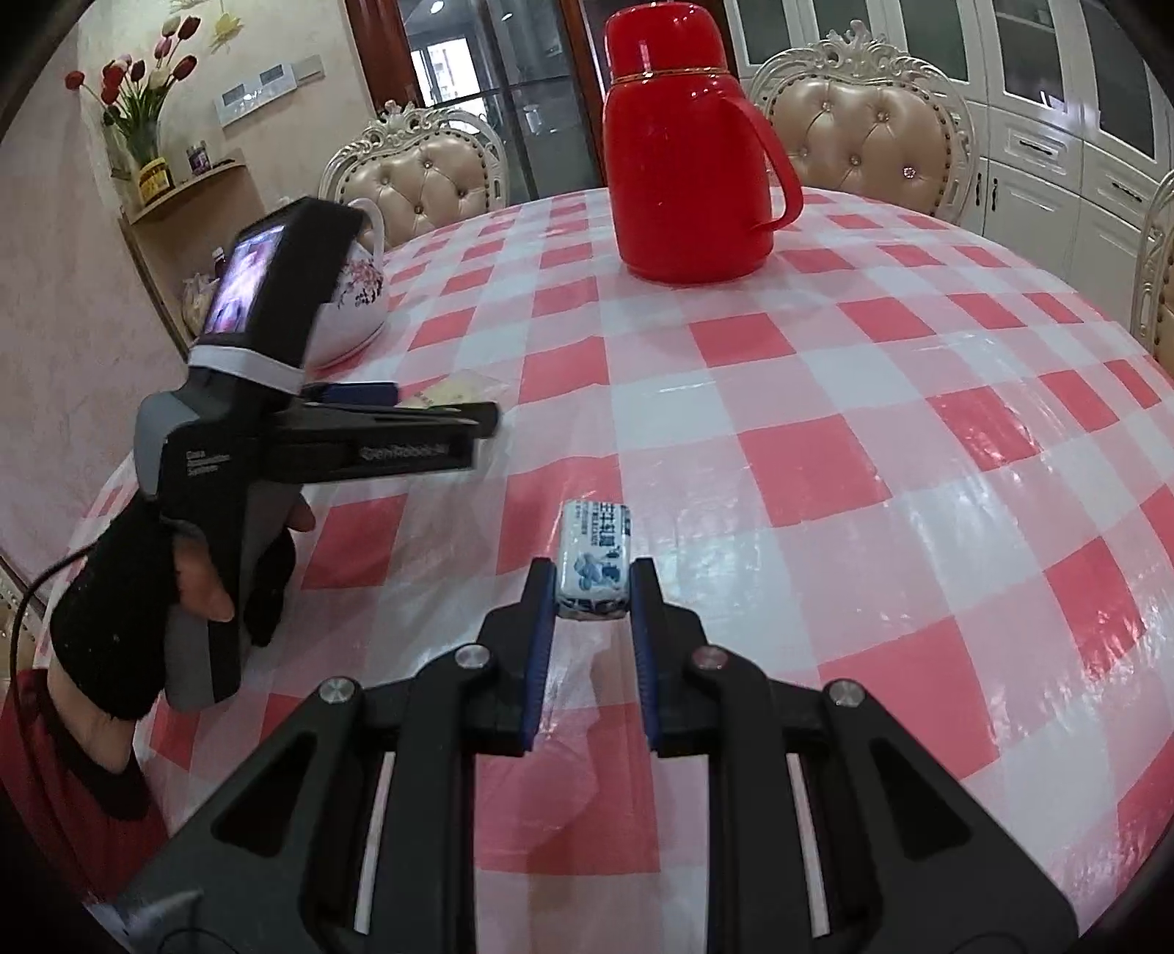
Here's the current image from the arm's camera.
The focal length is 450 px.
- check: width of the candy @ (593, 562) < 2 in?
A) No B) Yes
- B
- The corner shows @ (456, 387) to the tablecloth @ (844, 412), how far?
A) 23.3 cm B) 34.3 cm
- A
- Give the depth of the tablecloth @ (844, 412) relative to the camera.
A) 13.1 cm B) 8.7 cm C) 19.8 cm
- C
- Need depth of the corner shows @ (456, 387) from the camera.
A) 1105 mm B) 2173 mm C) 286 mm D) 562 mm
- C
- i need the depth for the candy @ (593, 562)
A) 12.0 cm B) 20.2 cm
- A
